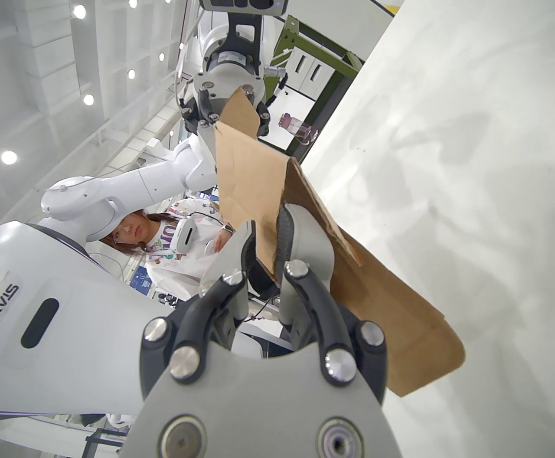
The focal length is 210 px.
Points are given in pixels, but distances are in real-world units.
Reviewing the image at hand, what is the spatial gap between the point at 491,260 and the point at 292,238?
0.176 metres

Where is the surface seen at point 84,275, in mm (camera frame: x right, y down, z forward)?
(-317, 95, 340)

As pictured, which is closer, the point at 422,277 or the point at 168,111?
the point at 422,277

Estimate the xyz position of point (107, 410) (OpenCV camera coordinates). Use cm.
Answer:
(-28.6, 33.9, 33.0)

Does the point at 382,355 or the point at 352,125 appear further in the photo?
the point at 352,125

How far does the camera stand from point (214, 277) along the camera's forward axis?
88mm

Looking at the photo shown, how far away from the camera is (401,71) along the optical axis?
298 mm

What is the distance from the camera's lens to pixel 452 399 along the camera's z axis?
0.458ft

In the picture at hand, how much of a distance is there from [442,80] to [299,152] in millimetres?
915

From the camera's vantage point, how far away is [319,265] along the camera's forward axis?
0.086 meters

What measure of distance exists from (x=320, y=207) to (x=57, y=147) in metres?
5.801

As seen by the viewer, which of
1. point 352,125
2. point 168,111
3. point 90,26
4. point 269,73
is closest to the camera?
point 269,73

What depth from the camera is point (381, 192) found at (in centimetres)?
28.2

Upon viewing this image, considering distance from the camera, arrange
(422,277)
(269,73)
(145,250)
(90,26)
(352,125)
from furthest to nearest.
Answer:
(90,26)
(145,250)
(352,125)
(269,73)
(422,277)

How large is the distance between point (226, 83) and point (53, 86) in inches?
214.94

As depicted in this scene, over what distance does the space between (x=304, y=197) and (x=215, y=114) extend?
131mm

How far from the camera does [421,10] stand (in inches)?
11.08

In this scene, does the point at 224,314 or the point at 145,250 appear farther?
the point at 145,250

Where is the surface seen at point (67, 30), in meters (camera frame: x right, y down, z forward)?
(-3.530, -3.316, 3.138)

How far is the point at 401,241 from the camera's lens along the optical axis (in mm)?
232

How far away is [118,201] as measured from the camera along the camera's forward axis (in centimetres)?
45.9

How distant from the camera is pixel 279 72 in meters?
0.252

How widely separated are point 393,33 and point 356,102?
12.6 centimetres
